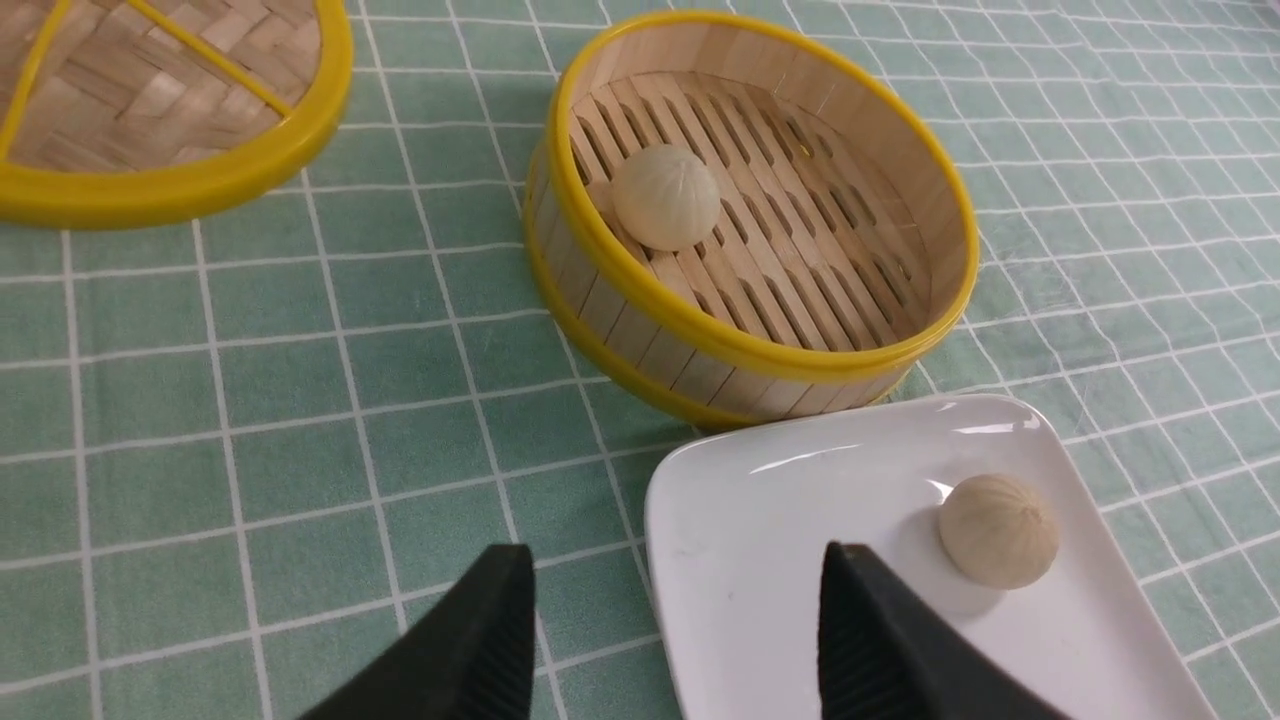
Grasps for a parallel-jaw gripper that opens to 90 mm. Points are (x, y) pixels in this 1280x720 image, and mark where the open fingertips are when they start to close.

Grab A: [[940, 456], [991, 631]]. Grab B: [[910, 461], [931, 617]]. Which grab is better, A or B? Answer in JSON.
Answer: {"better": "A", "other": "slips"}

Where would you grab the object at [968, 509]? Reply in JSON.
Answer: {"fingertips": [[931, 475], [1029, 612]]}

